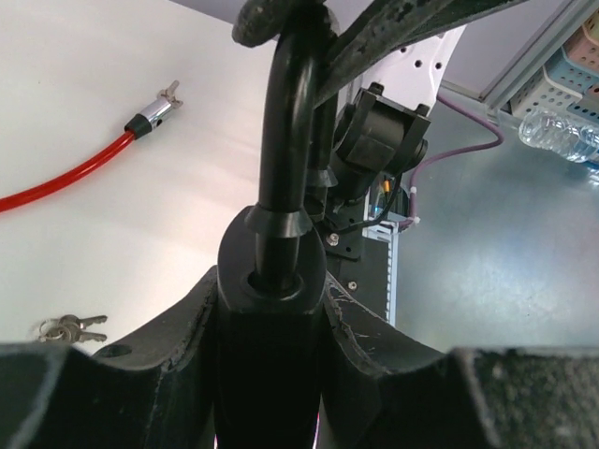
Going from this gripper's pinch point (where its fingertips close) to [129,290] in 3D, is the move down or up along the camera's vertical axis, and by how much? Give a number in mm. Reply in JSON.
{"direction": "down", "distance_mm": 43}

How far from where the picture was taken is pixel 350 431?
0.256ft

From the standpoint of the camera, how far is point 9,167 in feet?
1.261

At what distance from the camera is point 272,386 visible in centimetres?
8.8

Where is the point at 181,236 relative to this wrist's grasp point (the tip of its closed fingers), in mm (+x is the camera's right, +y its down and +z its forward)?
(-111, -6, 257)

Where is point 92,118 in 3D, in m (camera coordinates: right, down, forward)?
(-0.237, -0.121, 0.445)

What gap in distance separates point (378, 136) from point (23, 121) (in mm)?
375

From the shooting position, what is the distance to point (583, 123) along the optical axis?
0.677 metres

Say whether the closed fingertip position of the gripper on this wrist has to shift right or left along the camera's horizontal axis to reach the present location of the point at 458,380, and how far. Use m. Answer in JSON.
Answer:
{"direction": "right", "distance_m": 0.027}

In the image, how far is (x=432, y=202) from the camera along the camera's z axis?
545 millimetres

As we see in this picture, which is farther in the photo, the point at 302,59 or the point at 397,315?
the point at 397,315

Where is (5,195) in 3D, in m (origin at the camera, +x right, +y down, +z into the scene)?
(-0.283, -0.027, 0.369)

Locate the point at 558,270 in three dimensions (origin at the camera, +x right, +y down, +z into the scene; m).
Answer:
(0.344, 0.062, 0.552)

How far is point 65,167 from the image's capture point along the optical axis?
0.404 m

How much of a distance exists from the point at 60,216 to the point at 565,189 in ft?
2.335

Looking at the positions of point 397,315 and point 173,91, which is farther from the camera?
point 173,91

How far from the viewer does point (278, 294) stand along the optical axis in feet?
0.268

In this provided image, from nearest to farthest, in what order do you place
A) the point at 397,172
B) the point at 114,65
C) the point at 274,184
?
the point at 274,184
the point at 397,172
the point at 114,65

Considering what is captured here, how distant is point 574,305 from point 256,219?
585mm

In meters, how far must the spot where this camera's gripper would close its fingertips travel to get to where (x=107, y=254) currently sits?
0.281

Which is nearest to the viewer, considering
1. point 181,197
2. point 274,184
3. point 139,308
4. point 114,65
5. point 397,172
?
point 274,184

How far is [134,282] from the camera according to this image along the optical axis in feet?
1.200

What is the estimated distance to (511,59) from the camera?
2.159ft

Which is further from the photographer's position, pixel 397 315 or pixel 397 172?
pixel 397 315

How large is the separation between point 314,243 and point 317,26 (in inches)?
1.76

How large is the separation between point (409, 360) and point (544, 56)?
726 millimetres

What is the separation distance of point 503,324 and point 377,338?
18.07 inches
